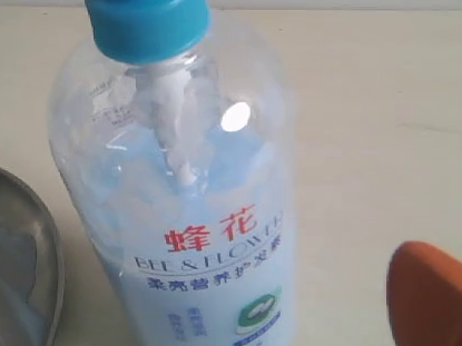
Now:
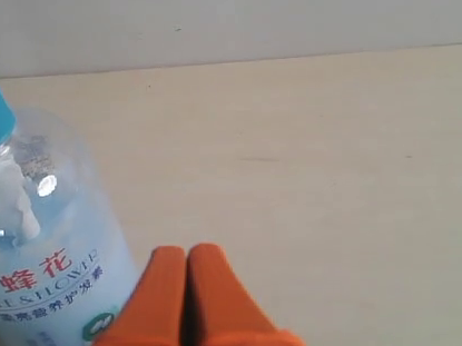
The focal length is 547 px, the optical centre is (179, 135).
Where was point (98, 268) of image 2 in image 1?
[278, 237]
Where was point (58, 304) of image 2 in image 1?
[225, 276]
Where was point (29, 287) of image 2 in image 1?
[199, 249]
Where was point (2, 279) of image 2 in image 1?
[170, 234]
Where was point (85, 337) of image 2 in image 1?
[240, 321]
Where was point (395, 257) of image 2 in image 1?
out of view
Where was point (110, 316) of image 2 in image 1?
[272, 299]
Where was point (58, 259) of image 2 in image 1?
[243, 218]
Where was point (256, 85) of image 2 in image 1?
[417, 39]
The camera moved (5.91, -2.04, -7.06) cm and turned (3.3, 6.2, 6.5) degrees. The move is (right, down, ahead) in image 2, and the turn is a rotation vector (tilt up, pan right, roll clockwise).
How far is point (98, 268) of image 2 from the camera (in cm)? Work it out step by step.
Same point in image 1: (278, 237)
Lens distortion: small
Corrected for the turn = (278, 237) rotated by (-3.3, -6.2, -6.5) degrees = (231, 260)
Parallax in x = 231 - 98 = 133 px
Pixels from centre = 231 - 179 = 52 px
Depth = (focal length × move right - pixels from centre × move ahead) / parallax = (547 × 5.91 - 52 × (-7.06)) / 133 = (3232.77 - (-367.12)) / 133 = 3599.89 / 133 = 27.1 cm
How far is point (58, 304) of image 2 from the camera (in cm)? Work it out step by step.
Same point in image 1: (225, 276)
Lens distortion: small
Corrected for the turn = (225, 276) rotated by (-3.3, -6.2, -6.5) degrees = (184, 306)
Parallax in x = 184 - 58 = 126 px
Pixels from centre = 184 - 179 = 5 px
Depth = (focal length × move right - pixels from centre × move ahead) / parallax = (547 × 5.91 - 5 × (-7.06)) / 126 = (3232.77 - (-35.3)) / 126 = 3268.07 / 126 = 25.9 cm
